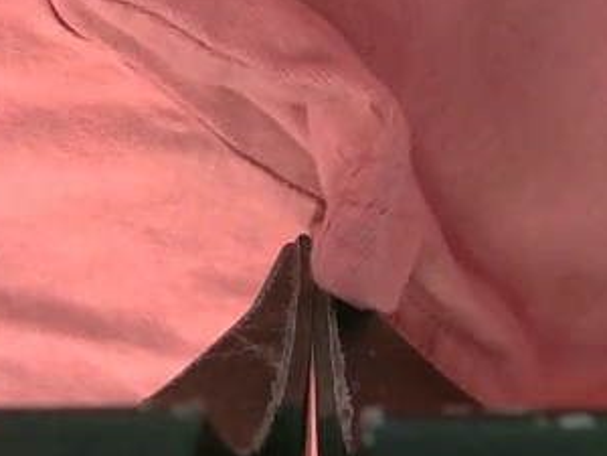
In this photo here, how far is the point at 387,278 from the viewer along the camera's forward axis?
0.398 ft

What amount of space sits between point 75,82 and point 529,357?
0.104m

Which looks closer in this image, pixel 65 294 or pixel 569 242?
pixel 569 242

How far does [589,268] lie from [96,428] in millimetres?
131

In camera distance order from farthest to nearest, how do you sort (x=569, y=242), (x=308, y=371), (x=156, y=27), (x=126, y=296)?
(x=126, y=296) > (x=569, y=242) > (x=156, y=27) > (x=308, y=371)

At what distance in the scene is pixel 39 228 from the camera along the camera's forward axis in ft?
0.551

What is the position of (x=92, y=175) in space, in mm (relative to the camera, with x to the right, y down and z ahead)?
(-41, -10, 155)

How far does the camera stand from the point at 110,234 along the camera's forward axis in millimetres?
166

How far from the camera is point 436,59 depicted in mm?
132

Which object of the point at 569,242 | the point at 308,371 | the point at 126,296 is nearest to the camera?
the point at 308,371

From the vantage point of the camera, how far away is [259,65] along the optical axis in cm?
12.3

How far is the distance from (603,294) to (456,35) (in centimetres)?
6.0

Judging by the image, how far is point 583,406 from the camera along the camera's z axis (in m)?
0.166

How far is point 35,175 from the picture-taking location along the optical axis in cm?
15.7

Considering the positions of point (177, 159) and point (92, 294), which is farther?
point (92, 294)

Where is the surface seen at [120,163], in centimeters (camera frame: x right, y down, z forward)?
(-3.5, -1.2, 15.1)

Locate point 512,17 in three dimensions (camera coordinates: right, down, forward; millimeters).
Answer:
(34, -35, 127)

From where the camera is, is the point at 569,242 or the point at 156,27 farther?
the point at 569,242

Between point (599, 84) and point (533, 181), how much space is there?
0.069 ft

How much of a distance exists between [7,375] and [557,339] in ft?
0.398

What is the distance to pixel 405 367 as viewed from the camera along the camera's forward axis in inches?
3.55

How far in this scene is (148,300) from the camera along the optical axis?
0.174 meters

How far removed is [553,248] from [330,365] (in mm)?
72
